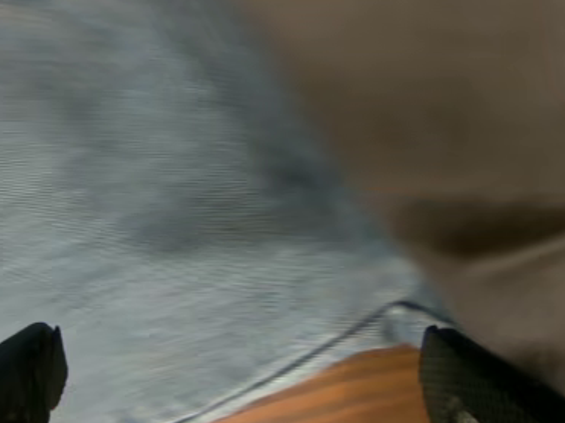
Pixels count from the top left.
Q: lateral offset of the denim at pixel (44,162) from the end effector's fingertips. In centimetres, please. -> My estimate is 3.8cm left.
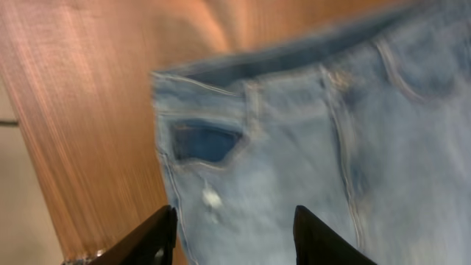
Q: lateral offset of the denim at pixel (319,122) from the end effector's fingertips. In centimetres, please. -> My estimate is 10.0cm right.
